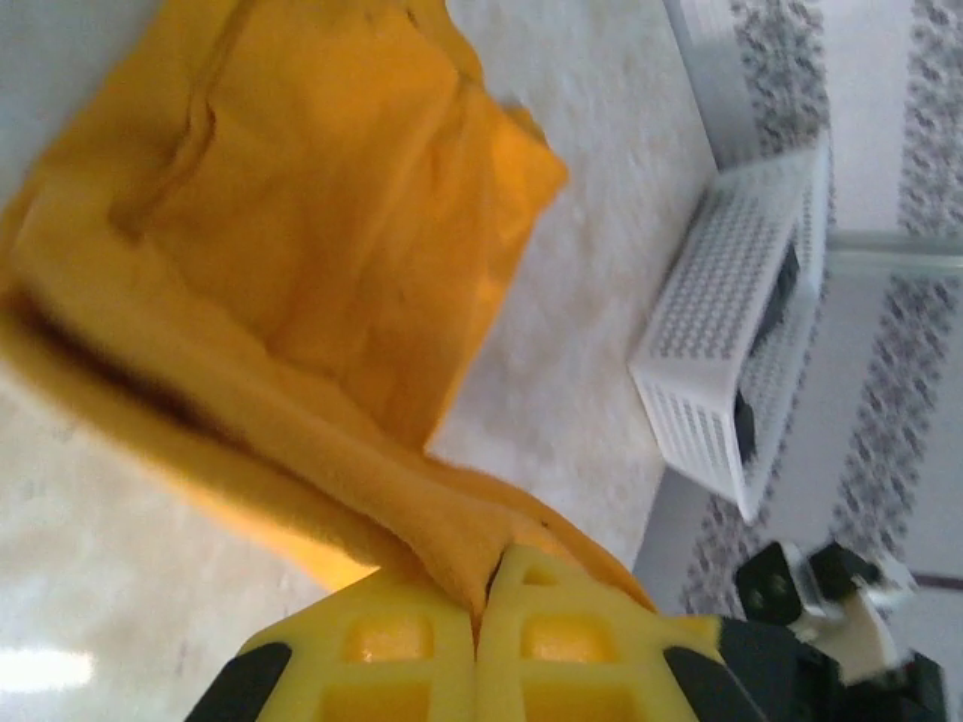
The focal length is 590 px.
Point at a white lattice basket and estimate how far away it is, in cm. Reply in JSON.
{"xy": [763, 206], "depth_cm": 56.2}
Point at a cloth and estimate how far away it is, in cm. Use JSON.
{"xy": [262, 248], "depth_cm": 23.8}
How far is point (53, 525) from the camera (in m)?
0.20
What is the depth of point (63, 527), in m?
0.20
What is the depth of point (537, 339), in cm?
42.8
